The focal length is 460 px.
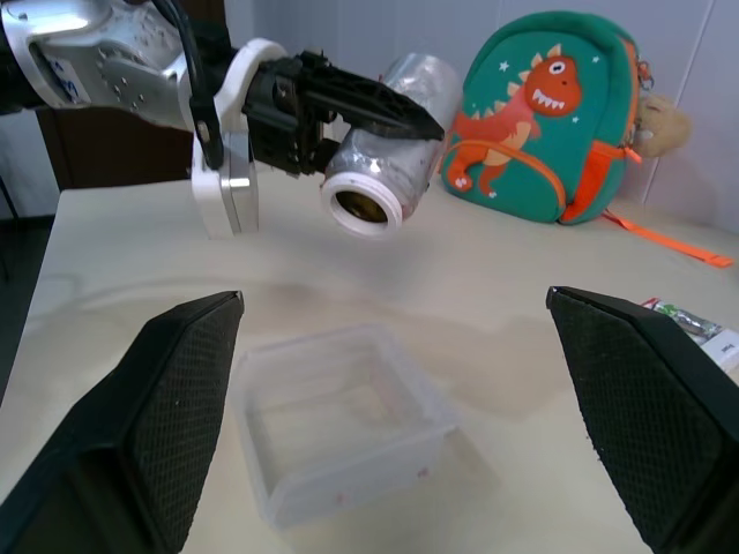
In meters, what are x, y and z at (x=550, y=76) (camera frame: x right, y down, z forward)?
(0.247, -0.261, 0.588)

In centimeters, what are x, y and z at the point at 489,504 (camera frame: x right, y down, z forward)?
(6.7, 12.0, 23.7)

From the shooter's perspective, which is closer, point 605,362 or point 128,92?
point 605,362

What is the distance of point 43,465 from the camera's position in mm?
54

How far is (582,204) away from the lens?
1.871 feet

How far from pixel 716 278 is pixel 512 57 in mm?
378

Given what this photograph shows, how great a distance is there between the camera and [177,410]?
6.9 centimetres

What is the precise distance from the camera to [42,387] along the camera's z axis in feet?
0.988

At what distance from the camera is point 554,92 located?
0.582 m

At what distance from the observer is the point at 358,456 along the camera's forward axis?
232 millimetres

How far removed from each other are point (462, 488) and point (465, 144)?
51.6cm

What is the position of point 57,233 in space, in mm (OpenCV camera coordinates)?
(-338, -48, 504)

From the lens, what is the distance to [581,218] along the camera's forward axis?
586 mm

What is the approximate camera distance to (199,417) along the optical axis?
7.6cm

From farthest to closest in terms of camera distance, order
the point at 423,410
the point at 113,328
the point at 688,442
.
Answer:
the point at 113,328, the point at 423,410, the point at 688,442

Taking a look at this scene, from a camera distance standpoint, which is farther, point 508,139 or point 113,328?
point 508,139

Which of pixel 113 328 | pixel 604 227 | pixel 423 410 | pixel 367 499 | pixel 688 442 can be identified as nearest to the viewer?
pixel 688 442

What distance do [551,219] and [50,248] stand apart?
58.7 cm

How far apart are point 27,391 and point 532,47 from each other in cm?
67.1

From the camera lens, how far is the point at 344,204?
0.879 feet

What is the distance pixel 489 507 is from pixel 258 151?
0.239 m

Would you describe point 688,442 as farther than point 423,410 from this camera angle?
No

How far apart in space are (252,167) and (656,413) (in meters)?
0.226
